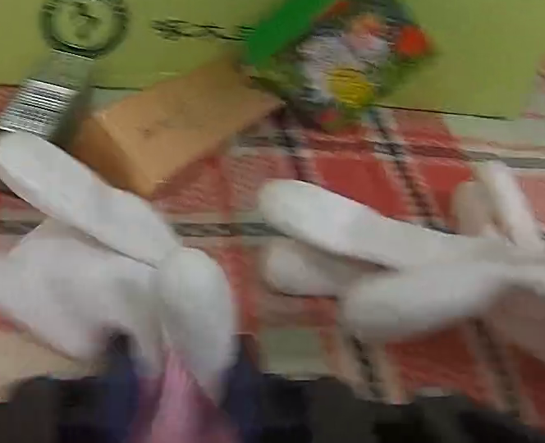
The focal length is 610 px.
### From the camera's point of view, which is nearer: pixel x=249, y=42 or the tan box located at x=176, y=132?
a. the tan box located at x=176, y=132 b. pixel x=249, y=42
a

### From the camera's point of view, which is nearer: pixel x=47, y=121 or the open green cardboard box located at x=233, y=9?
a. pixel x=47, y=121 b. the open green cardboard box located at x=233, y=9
a

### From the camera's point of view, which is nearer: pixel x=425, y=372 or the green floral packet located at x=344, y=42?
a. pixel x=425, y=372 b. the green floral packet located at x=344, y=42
a

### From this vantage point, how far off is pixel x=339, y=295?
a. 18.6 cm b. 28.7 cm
a

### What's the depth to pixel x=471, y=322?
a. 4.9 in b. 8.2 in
b

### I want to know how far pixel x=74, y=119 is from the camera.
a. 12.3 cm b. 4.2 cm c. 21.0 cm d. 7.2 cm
c

